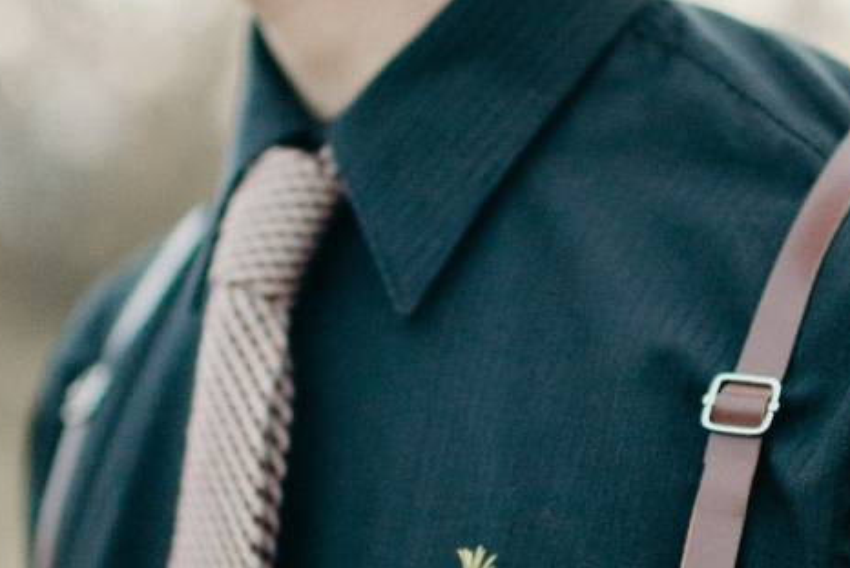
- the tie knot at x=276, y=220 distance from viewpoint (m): 0.657
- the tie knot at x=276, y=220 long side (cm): 5.1
